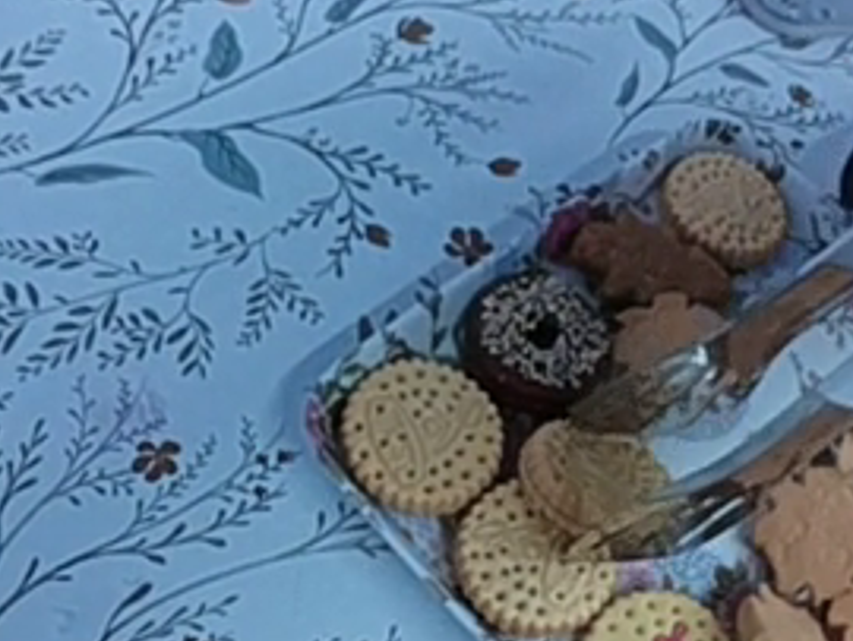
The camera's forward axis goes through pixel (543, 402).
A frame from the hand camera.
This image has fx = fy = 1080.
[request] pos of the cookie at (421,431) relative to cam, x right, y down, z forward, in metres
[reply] (-0.036, 0.008, 0.314)
